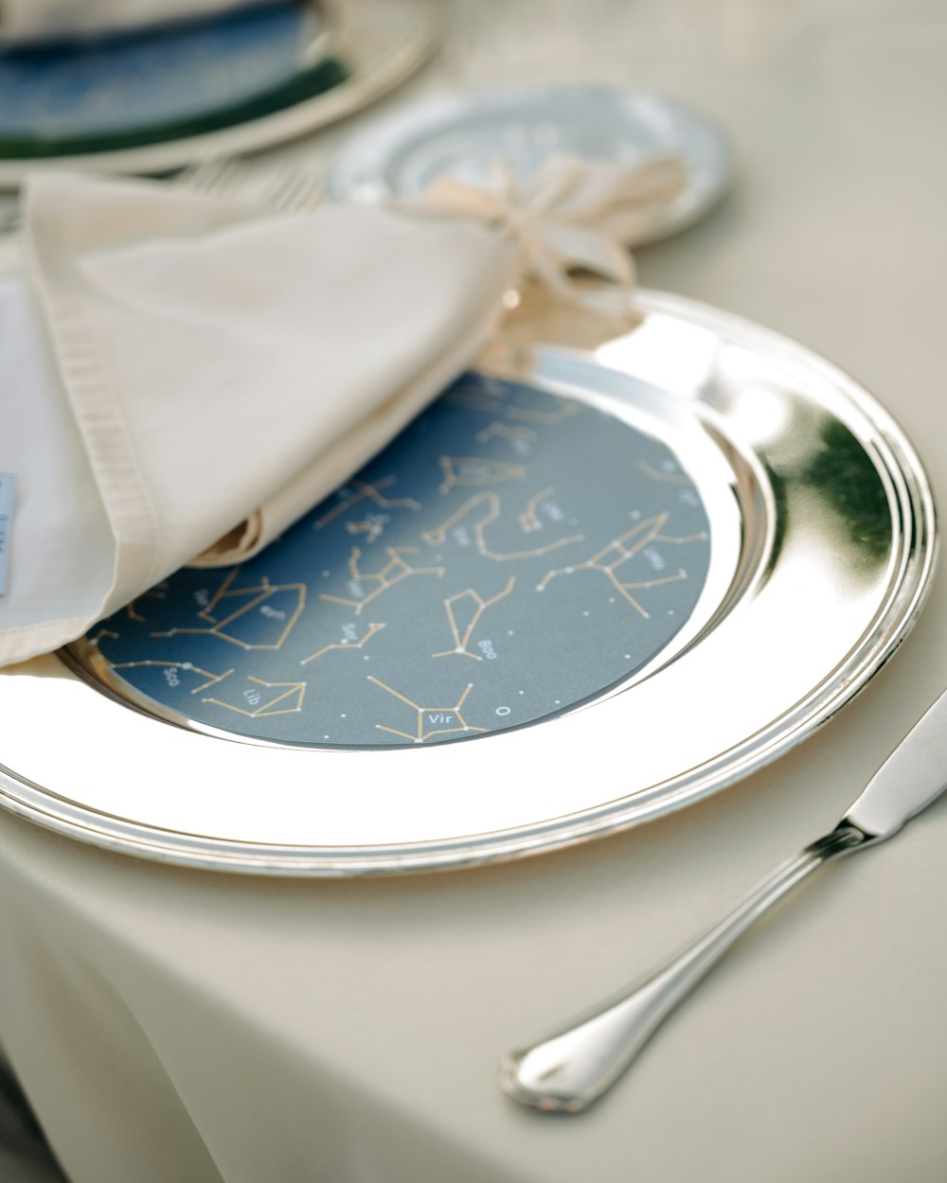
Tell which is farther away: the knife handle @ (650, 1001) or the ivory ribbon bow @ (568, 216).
the ivory ribbon bow
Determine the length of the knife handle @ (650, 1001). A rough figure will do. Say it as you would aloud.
one hundred fourteen millimetres
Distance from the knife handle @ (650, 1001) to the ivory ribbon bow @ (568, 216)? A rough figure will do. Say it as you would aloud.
three hundred fifty-nine millimetres
